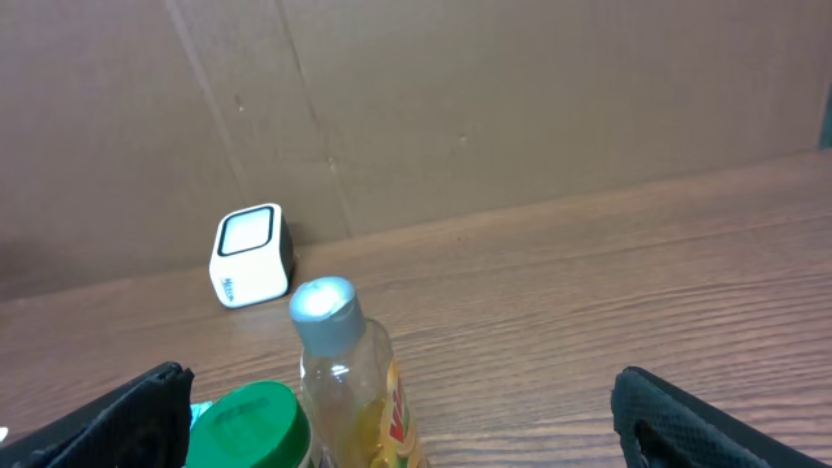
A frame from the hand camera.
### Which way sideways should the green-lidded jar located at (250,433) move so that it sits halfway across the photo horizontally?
right

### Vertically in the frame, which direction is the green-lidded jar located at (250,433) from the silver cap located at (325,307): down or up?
down

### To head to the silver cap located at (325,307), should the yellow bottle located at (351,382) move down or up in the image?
up

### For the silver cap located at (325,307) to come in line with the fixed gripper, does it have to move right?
yes

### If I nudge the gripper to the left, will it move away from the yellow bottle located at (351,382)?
no

